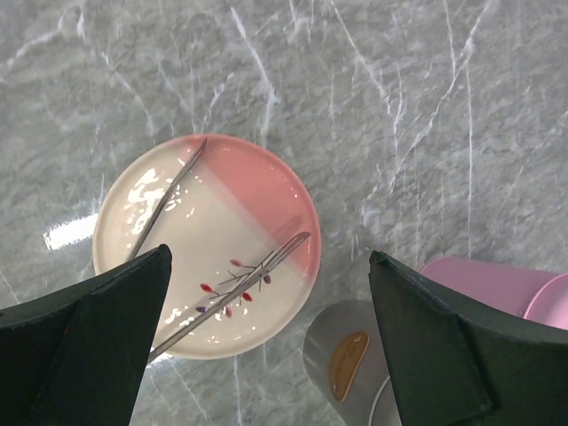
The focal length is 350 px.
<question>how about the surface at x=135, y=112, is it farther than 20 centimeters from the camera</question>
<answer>Yes</answer>
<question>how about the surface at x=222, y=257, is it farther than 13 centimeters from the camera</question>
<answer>Yes</answer>
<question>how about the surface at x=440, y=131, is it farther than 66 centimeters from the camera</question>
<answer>No</answer>
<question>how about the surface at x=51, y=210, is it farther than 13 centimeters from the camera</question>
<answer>Yes</answer>
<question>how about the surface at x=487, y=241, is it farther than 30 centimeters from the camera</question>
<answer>Yes</answer>
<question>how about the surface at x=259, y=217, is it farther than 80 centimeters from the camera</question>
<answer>No</answer>
